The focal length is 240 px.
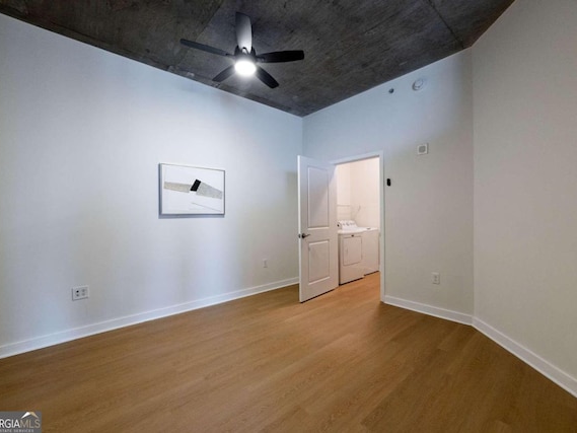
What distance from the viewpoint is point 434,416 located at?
1.32 m

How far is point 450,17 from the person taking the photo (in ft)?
6.47

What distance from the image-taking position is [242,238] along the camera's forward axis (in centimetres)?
348

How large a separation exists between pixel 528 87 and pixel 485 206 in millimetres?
1005

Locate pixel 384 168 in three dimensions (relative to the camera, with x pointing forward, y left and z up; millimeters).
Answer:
(3033, -1275, 622)

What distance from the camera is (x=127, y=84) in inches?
104

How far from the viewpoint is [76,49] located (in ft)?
7.86

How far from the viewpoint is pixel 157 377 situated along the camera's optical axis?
1777 millimetres

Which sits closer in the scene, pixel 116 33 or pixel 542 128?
pixel 542 128

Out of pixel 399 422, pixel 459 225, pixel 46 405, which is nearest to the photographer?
pixel 399 422

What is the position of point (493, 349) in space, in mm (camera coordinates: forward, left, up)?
(1914, -1748, -1130)

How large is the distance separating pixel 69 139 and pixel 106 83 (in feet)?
2.25

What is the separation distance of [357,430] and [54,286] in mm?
2757

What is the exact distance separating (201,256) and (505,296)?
3.21 metres

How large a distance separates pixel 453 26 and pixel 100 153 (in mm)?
3580

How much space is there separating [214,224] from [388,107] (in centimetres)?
274

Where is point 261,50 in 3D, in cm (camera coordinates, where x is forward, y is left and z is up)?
(250, 27, 174)

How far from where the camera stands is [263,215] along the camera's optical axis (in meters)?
3.70

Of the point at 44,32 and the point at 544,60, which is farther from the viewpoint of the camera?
the point at 44,32

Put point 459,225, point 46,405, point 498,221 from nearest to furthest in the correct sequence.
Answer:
point 46,405 → point 498,221 → point 459,225

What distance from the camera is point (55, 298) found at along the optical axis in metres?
2.29

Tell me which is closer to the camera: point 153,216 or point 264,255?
point 153,216

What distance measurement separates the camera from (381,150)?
3066 millimetres
